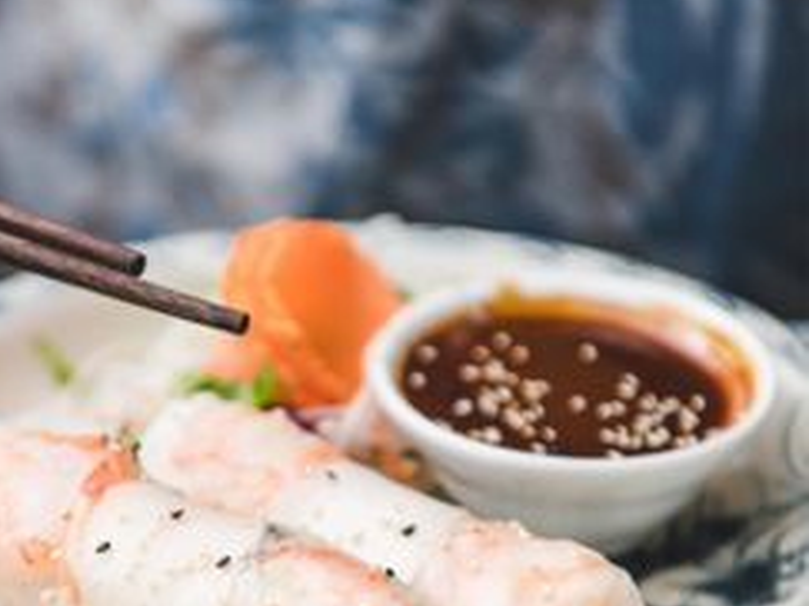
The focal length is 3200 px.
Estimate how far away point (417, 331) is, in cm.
64.2
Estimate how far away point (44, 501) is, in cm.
57.2
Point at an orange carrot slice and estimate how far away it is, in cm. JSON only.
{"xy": [304, 307], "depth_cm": 64.2}
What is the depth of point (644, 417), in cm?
62.5
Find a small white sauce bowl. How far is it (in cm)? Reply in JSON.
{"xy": [564, 477], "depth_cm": 60.0}
